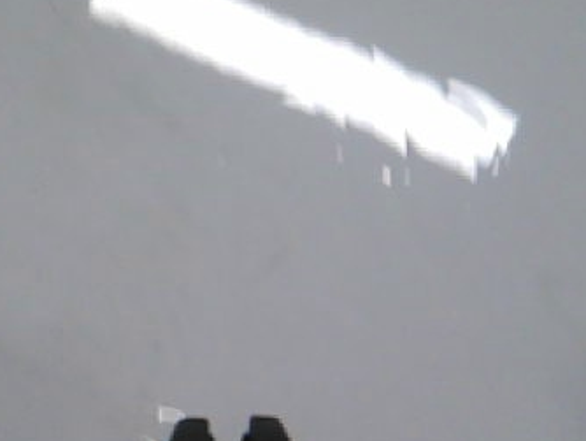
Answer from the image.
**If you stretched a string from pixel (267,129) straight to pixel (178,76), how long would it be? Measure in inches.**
1.3 inches.

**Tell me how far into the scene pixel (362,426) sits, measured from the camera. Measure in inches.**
10.9 inches.

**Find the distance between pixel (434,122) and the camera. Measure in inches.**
11.7 inches.

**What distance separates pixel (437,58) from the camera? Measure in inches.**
11.8 inches.

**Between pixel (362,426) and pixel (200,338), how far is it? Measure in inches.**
2.4 inches.

